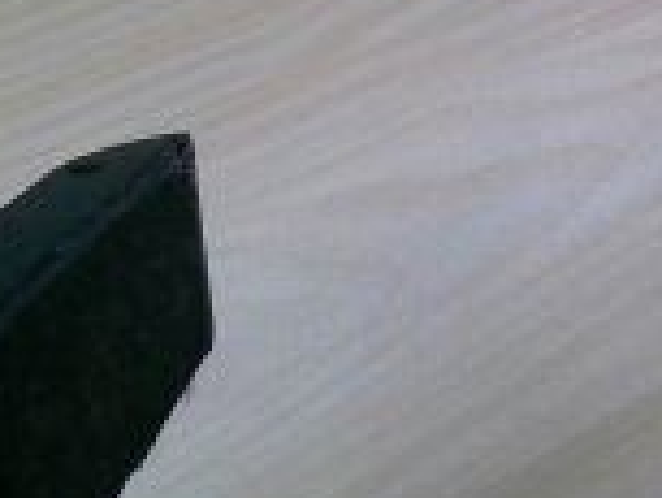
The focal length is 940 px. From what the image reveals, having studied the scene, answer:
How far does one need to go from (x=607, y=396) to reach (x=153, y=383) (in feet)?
0.383

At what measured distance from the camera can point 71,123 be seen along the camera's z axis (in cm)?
23.3

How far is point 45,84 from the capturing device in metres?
0.238

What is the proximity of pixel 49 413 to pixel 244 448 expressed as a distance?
119mm

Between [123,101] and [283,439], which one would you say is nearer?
[283,439]

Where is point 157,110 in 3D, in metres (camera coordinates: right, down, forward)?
(-0.038, -0.032, 0.230)

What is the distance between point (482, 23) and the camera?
22.6cm

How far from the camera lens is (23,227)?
0.281 ft

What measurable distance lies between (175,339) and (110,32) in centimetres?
16.2

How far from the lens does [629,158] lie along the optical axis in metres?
0.205

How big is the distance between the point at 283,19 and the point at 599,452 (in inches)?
5.03

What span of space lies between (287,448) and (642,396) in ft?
0.232

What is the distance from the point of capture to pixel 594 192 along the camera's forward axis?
0.203 m

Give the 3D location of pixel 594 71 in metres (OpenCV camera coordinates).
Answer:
(0.062, -0.042, 0.215)

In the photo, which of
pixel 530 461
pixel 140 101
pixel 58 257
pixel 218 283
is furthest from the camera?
pixel 140 101

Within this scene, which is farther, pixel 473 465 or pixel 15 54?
pixel 15 54

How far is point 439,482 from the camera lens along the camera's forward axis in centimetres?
18.4

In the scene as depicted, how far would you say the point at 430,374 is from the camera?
0.634ft

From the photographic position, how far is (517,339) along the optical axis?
0.193 metres

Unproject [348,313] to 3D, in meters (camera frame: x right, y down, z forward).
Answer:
(0.004, 0.013, 0.202)

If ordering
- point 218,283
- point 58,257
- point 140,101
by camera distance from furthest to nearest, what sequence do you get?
point 140,101 → point 218,283 → point 58,257

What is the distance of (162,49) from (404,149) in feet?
0.215
